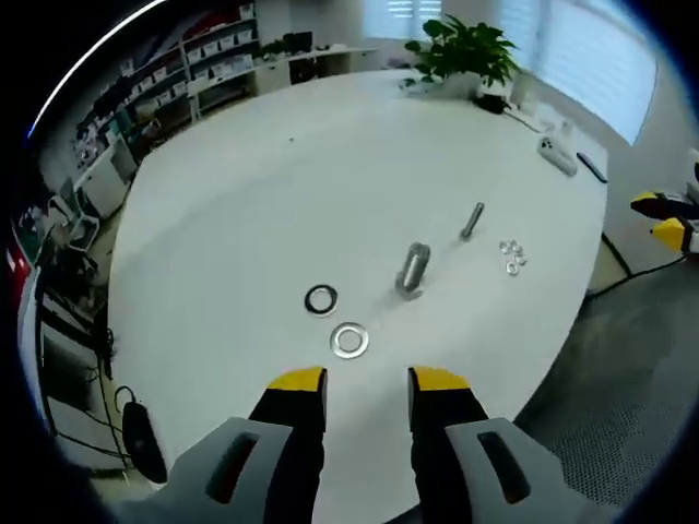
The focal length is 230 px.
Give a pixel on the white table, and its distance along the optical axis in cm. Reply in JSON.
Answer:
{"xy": [273, 197], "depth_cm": 32.8}

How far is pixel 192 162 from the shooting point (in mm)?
428

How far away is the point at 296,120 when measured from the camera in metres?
0.494

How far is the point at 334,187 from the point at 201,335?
0.278 meters

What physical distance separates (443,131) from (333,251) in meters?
0.421

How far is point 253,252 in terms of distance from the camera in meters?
0.273

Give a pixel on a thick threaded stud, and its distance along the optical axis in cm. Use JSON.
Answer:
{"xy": [412, 269], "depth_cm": 19.9}

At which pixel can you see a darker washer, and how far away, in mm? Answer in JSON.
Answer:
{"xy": [321, 300], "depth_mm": 240}

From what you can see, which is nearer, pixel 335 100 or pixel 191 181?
pixel 191 181

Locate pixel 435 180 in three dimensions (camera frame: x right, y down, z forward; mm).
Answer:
(116, -141, 347)

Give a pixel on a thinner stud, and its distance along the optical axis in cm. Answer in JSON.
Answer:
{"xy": [472, 219], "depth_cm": 24.7}

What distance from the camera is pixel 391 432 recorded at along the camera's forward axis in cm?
17.0

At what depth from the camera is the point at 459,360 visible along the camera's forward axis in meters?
0.204

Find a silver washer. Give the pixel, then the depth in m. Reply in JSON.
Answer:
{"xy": [350, 341], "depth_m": 0.217}

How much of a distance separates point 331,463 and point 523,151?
0.728 metres

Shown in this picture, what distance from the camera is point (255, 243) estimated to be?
0.920ft

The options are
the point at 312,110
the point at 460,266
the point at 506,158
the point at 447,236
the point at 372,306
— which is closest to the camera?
the point at 372,306

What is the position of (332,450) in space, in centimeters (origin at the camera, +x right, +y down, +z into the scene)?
(-2.9, 16.7, 16.0)

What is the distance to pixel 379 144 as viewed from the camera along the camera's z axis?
0.409 metres

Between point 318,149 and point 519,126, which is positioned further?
point 519,126

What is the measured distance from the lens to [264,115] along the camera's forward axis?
545 mm

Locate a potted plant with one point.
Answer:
(459, 49)

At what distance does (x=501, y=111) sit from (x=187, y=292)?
102.3 cm
